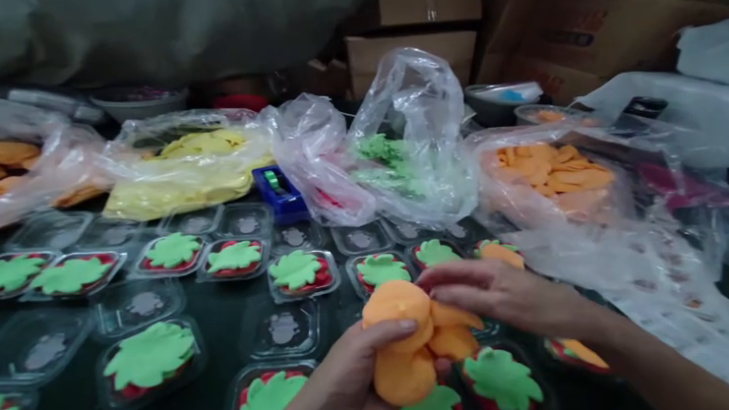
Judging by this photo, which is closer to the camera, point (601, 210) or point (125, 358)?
point (125, 358)

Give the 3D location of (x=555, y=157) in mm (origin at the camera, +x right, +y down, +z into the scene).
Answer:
(454, -150, 739)

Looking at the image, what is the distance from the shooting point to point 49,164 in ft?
1.71

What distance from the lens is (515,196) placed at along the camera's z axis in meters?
0.54

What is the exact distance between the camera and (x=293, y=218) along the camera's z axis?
0.54 metres

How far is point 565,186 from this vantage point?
0.64m

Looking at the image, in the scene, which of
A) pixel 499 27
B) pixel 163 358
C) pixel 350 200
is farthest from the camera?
pixel 499 27

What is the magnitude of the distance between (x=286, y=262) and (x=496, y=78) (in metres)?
1.28

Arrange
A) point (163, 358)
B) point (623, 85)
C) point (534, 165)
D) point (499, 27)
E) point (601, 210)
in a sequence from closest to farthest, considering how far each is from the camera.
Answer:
1. point (163, 358)
2. point (601, 210)
3. point (534, 165)
4. point (623, 85)
5. point (499, 27)

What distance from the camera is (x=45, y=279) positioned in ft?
1.33

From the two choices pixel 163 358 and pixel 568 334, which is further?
pixel 163 358

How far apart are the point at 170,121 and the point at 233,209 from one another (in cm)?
31.7

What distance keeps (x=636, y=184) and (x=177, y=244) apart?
33.58 inches

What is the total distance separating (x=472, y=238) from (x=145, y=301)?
48.6cm

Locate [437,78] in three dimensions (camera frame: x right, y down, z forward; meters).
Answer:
(0.131, -0.299, 0.525)

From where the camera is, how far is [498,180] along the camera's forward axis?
586 millimetres

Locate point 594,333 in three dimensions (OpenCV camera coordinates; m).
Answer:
(0.154, 0.112, 0.233)

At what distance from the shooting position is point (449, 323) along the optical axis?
11.47 inches

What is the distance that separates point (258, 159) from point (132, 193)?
0.737ft

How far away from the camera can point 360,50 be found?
1.08 m

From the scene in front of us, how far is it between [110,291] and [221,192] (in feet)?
0.81

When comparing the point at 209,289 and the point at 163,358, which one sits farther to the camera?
the point at 209,289

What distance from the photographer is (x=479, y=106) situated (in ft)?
3.25
